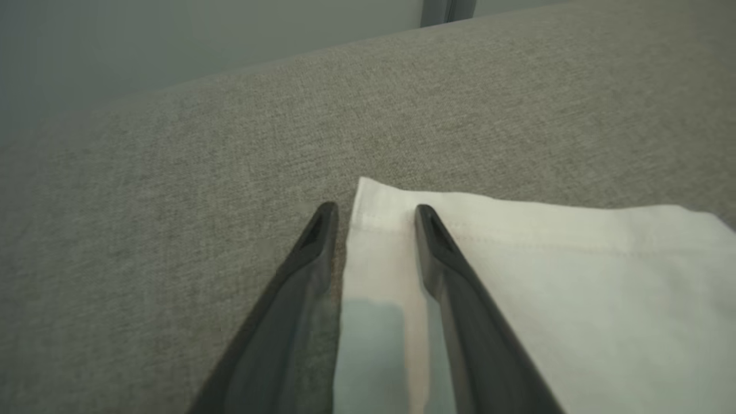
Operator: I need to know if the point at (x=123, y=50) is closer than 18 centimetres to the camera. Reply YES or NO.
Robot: NO
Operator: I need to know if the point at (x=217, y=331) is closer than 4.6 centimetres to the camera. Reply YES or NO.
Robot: NO
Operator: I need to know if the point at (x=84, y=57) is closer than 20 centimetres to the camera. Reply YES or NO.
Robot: NO
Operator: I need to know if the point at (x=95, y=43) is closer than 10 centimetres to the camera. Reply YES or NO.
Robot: NO
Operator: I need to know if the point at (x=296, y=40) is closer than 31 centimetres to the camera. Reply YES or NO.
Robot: NO
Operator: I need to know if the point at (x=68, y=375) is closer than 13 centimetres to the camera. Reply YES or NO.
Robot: YES
